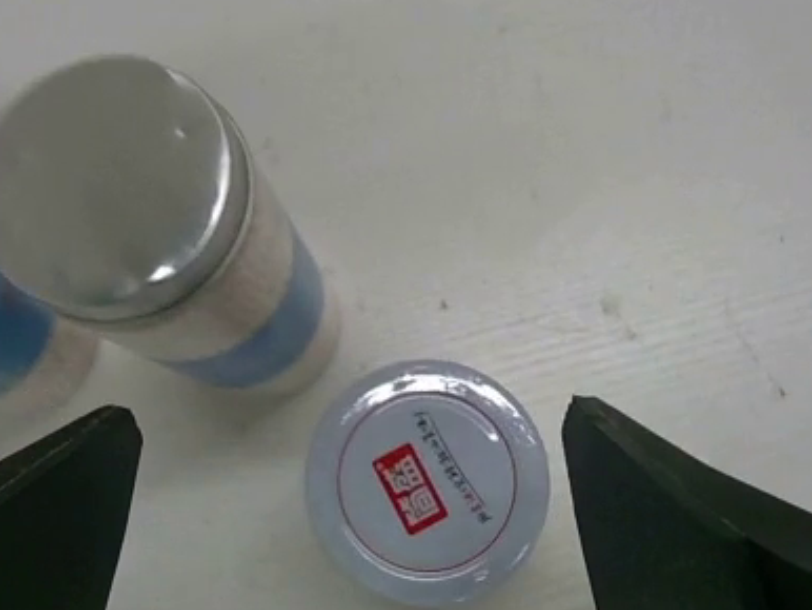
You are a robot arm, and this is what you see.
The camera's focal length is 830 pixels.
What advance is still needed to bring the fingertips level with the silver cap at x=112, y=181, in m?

About 0.050 metres along the axis.

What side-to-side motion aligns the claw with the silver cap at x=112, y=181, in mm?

49 millimetres to the left, approximately.

